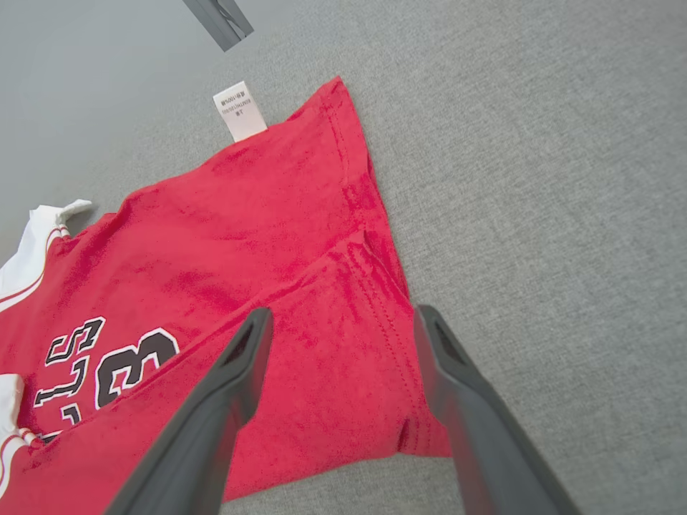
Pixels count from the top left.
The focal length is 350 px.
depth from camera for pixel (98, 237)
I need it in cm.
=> ~26.8 cm
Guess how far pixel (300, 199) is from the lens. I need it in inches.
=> ~8.2 in
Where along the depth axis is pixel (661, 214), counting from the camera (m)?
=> ~0.136 m
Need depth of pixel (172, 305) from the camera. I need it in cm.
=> ~21.6 cm
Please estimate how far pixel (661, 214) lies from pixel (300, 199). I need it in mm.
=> ~165 mm
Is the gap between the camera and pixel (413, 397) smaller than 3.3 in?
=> no
